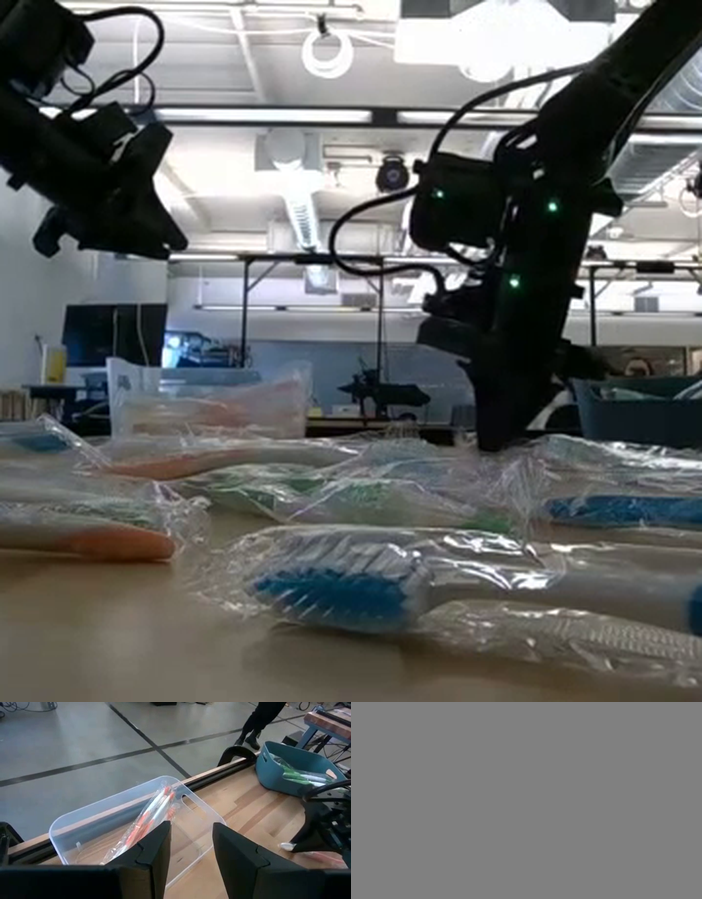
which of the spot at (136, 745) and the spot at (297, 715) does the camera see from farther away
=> the spot at (297, 715)
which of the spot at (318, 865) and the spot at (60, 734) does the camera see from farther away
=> the spot at (60, 734)
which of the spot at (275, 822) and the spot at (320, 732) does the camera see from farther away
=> the spot at (320, 732)
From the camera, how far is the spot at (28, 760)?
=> 1.58 meters
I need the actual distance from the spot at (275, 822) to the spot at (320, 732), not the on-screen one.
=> 2.30 meters
